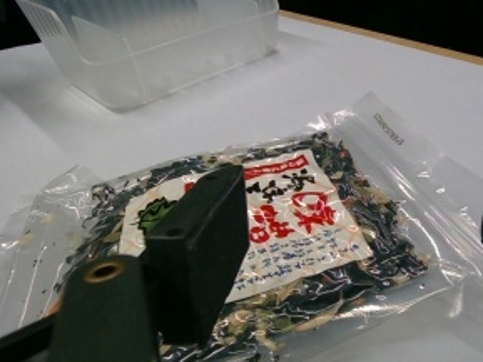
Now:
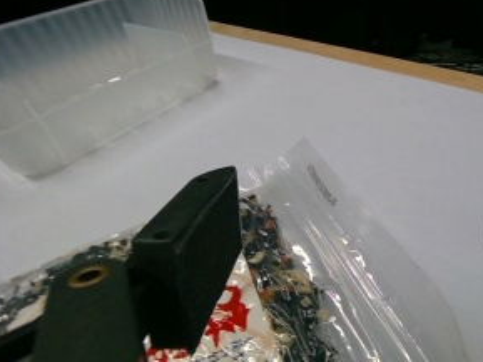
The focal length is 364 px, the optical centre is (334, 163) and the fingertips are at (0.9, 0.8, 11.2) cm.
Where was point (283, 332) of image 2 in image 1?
[367, 228]
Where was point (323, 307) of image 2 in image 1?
[400, 214]
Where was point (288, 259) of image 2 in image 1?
[364, 180]
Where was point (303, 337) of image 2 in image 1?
[385, 233]
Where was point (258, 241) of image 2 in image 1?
[335, 164]
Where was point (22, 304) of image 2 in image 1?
[130, 195]
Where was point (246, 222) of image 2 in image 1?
[322, 151]
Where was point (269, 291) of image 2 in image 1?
[351, 199]
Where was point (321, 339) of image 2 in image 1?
[401, 235]
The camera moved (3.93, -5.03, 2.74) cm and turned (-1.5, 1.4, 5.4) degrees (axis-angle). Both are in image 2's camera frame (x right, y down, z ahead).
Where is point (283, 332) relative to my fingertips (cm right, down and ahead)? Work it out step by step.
In image 1: (367, 228)
Lens distortion: small
With the camera's turn undone = (367, 228) rotated by (1.5, -1.4, -5.4) degrees = (363, 215)
Parallax in y = 215 - 332 = -117 px
Pixels from centre = 215 - 163 = 52 px
Depth = (focal length * move down - pixels from centre * move ahead) / parallax = (364 * (-5.03) - 52 * 2.74) / (-117) = (-1830.92 - 142.48) / (-117) = -1973.4 / (-117) = 16.9 cm
Right of the camera = (x - centre x) * depth / focal length = (283 - 334) * 16.9 / 364 = -2.4 cm
Down from the camera = (y - centre y) * depth / focal length = (332 - 163) * 16.9 / 364 = 7.8 cm
Offset = (right, down, depth) - fingertips = (-2.4, 7.8, 16.9) - (0.9, 0.8, 11.2) = (-3.3, 7.0, 5.7) cm
Would the fingertips close on that exact spot? no
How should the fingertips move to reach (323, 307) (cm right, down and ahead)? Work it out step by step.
In image 1: (400, 214)
Lens distortion: small
With the camera's turn undone = (400, 214) rotated by (1.5, -1.4, -5.4) degrees = (395, 198)
Parallax in y = 198 - 307 = -109 px
Pixels from centre = 198 - 163 = 35 px
Depth = (focal length * move down - pixels from centre * move ahead) / parallax = (364 * (-5.03) - 35 * 2.74) / (-109) = (-1830.92 - 95.9) / (-109) = -1926.82 / (-109) = 17.7 cm
Right of the camera = (x - centre x) * depth / focal length = (323 - 334) * 17.7 / 364 = -0.5 cm
Down from the camera = (y - centre y) * depth / focal length = (307 - 163) * 17.7 / 364 = 7.0 cm
Offset = (right, down, depth) - fingertips = (-0.5, 7.0, 17.7) - (0.9, 0.8, 11.2) = (-1.4, 6.2, 6.5) cm
Would the fingertips close on that exact spot? no
